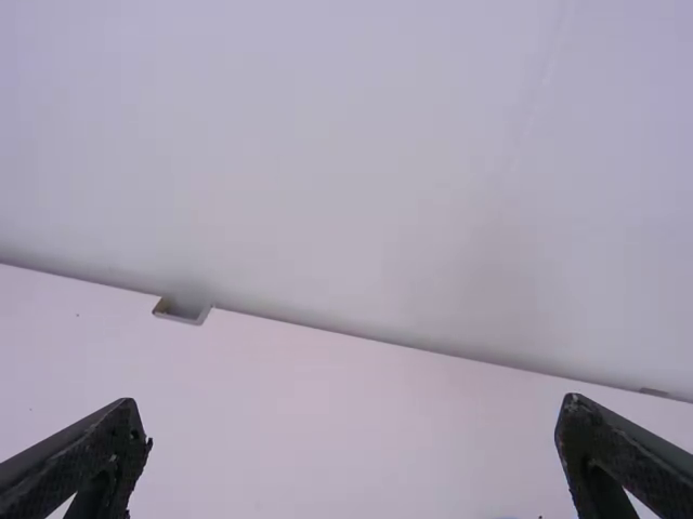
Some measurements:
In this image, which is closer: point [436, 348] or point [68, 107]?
Point [68, 107].
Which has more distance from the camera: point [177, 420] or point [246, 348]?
Point [246, 348].
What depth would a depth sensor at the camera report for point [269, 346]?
48.6 centimeters.
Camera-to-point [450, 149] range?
36.9 centimeters.
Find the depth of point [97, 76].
38.6 centimeters.
